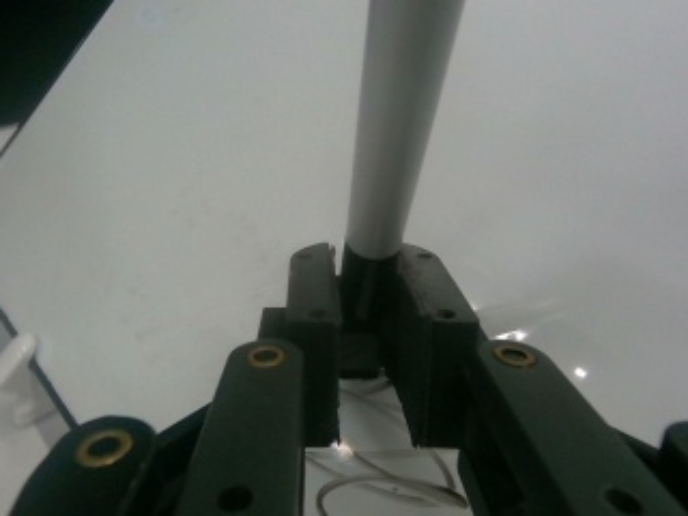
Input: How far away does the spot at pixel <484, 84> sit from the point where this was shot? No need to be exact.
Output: 13cm
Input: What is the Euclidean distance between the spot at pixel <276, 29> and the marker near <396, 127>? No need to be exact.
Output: 13cm
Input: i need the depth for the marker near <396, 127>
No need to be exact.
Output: 7cm
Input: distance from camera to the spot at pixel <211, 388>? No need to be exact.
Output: 13cm
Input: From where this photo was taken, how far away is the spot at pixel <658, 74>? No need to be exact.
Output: 11cm
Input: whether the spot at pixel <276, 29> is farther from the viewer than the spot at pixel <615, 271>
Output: yep
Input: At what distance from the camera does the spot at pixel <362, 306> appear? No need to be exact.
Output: 10cm
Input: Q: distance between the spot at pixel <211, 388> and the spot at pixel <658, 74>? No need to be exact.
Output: 14cm
